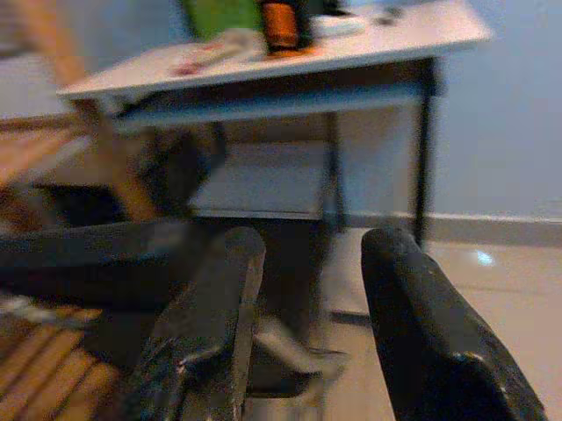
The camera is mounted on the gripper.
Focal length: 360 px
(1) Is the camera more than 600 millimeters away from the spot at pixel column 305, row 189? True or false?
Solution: true
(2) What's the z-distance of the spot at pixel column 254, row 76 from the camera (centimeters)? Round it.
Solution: 49 centimeters
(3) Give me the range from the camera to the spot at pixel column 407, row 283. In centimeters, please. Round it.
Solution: 7 centimeters
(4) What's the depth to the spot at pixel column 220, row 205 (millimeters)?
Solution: 887 millimeters
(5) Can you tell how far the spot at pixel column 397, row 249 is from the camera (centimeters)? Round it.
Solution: 8 centimeters
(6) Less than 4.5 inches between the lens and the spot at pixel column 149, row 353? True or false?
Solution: true
